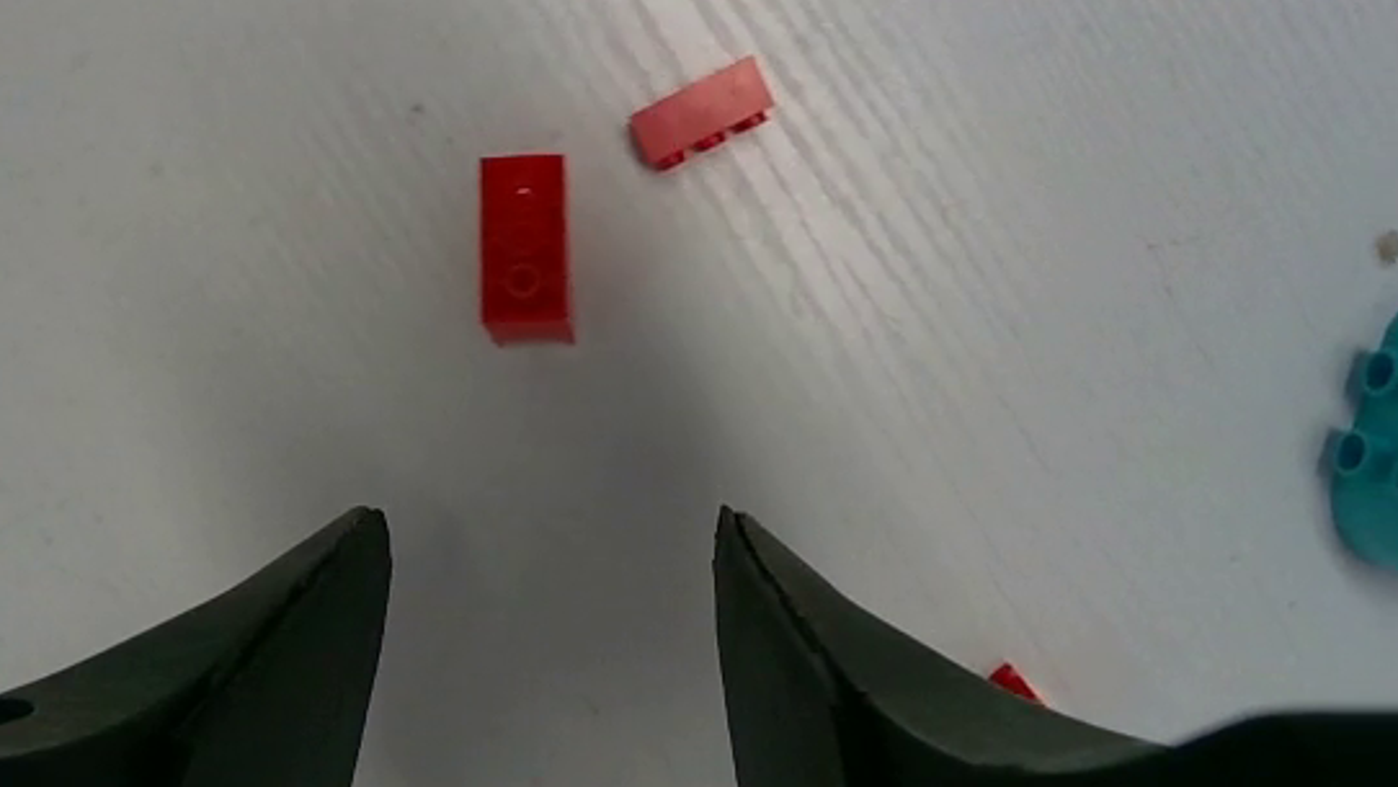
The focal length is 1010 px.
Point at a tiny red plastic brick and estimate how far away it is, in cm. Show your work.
Position in the image: (524, 187)
Edges: (480, 252), (565, 248)
Apparent size = sqrt((565 - 480)^2 + (252 - 248)^2) = 85 px
Physical size ≈ 1.6 cm
Distance = focal length * physical size / apparent size = 1010 * 1.6 / 85 = 19.0 cm
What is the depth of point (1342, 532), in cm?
20.1
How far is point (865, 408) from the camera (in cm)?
20.2
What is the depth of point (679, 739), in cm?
22.0
